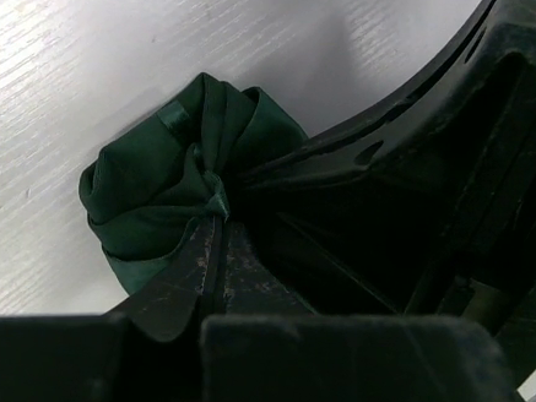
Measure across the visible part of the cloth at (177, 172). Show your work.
Physical size ≈ 7.4 cm
Edge pixels: (98, 237), (270, 98)
Size in pixels = √((270 − 98)² + (237 − 98)²) = 221 px
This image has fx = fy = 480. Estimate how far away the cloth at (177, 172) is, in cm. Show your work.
Distance from the camera = focal length × physical size / size in pixels = 480 × 7.4 / 221 = 16.1 cm
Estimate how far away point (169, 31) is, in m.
0.159
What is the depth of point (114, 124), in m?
0.164
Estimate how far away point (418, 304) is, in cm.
12.3
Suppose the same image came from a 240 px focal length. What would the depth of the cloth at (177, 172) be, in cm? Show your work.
Distance from the camera = focal length × physical size / size in pixels = 240 × 7.4 / 221 = 8.0 cm
